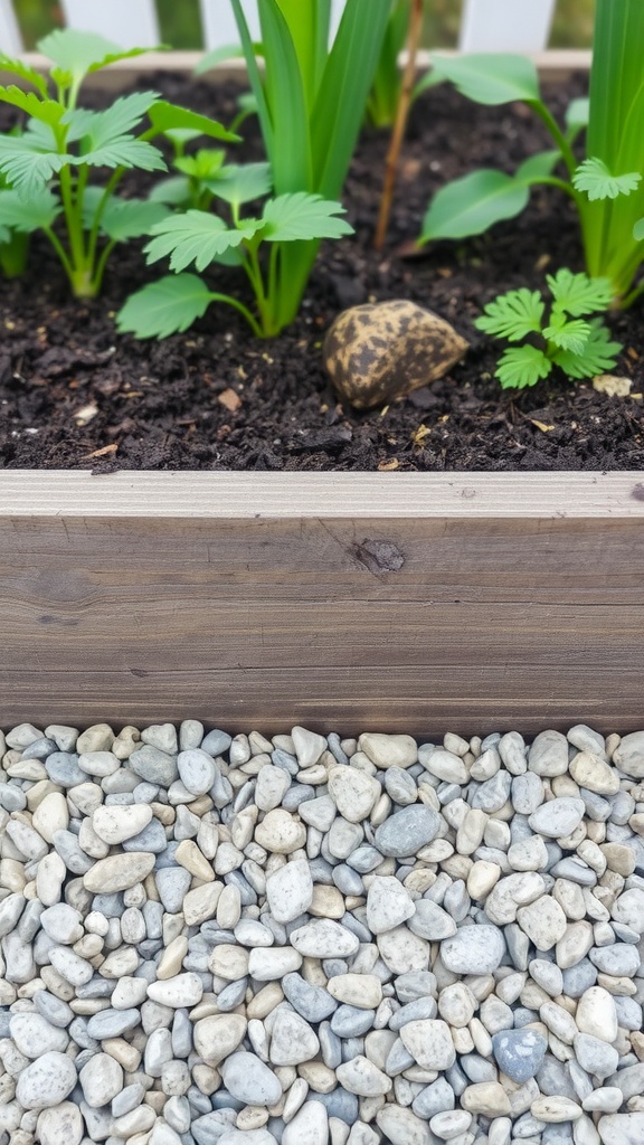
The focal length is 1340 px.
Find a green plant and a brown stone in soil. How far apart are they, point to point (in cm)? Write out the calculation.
Green plant: at (229, 248), depth ≈ 81.8 cm
Brown stone in soil: at (388, 350), depth ≈ 77.7 cm
Difference in the image plane ≈ 11.7 cm
Depth difference = 81.8 - 77.7 = 4.1 cm
Total distance = √(difference in the image plane² + depth difference²) = √(11.7² + 4.1²) = 12.4 cm
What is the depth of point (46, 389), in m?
0.810
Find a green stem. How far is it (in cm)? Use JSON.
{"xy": [555, 133], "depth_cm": 83.2}
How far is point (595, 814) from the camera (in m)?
0.749
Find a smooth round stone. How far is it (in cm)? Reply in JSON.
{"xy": [119, 872], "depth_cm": 72.4}
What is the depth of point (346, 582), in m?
0.710
